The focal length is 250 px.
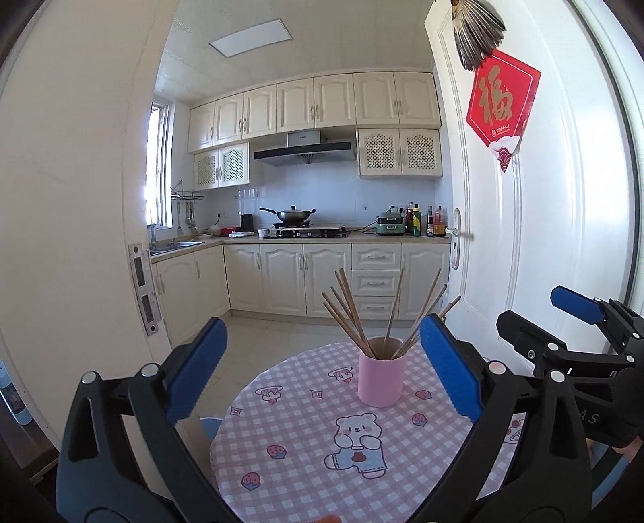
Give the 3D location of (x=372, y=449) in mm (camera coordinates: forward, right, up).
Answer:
(260, 68, -284)

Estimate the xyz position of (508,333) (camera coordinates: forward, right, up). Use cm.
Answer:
(10.6, 10.4, -4.8)

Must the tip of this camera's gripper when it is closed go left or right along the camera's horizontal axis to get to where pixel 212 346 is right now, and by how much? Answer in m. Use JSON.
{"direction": "left", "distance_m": 0.048}

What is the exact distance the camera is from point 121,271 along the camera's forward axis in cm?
24.4

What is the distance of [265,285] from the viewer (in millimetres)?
2143

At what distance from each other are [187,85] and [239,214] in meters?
1.53

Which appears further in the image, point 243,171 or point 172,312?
point 243,171

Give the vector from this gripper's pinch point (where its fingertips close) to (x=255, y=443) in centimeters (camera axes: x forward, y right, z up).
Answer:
(14.1, -10.1, -25.2)

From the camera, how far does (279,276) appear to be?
82.62 inches

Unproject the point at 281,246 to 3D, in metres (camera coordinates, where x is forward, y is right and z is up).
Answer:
(2.047, -0.356, 0.018)

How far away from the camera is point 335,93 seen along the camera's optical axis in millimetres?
1872

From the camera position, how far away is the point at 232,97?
2.06 metres

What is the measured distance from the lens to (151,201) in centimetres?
194.5

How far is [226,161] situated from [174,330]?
1.70m

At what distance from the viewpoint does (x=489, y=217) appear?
0.65 m

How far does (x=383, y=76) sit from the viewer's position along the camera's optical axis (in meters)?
1.75

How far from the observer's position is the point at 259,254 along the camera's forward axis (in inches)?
82.72

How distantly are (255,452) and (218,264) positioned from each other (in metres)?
2.01

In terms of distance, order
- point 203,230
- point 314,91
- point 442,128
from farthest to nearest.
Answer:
point 203,230 > point 314,91 > point 442,128

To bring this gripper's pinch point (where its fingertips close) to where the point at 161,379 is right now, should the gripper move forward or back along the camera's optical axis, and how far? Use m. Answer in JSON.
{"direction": "back", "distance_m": 0.067}

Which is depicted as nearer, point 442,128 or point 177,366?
point 177,366

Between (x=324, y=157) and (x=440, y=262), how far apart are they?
1350 millimetres

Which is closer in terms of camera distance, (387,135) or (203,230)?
(387,135)

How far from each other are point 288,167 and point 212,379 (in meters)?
2.04

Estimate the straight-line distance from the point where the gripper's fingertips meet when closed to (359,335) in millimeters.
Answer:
261

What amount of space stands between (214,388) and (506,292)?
152.0cm

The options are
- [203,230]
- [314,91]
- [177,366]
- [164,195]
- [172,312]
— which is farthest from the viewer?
[203,230]
